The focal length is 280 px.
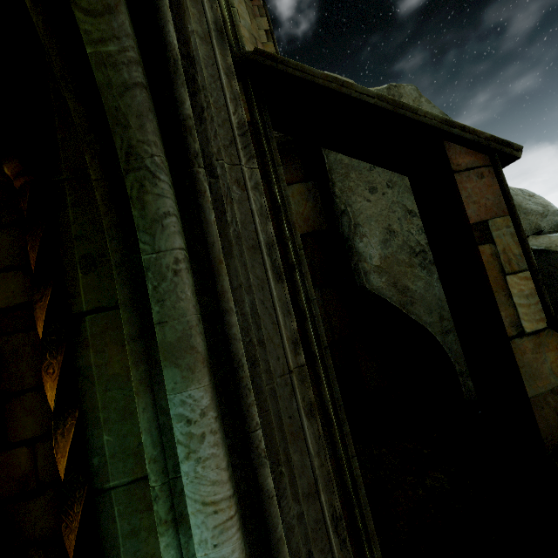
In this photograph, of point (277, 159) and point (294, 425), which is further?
point (277, 159)

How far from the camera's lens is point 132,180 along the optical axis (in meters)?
0.99

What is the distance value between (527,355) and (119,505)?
4267 mm

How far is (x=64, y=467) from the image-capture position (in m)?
2.31

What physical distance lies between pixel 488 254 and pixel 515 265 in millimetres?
370

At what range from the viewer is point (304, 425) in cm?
159

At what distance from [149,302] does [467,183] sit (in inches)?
151

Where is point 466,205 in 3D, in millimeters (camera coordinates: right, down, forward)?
(2252, -883, 3344)

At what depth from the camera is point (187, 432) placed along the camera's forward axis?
3.03 feet

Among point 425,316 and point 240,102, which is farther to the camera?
point 425,316

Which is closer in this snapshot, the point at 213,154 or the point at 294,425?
the point at 213,154

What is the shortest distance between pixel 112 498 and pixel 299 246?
110 inches

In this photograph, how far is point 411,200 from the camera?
5.51m

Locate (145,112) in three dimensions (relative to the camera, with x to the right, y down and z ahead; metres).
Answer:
(-0.46, -0.58, 0.97)

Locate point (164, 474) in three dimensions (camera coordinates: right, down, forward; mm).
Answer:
(-405, 692, 986)

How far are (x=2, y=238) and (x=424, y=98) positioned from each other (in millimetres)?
7744

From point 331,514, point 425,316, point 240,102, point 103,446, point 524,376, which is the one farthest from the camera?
point 425,316

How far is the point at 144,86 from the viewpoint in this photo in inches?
37.8

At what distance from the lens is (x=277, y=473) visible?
3.90ft

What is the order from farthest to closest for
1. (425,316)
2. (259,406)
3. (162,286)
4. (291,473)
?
(425,316) → (291,473) → (259,406) → (162,286)

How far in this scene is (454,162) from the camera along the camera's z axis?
3.42 meters

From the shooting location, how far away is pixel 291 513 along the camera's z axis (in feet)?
3.88

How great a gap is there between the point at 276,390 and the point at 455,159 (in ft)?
11.6
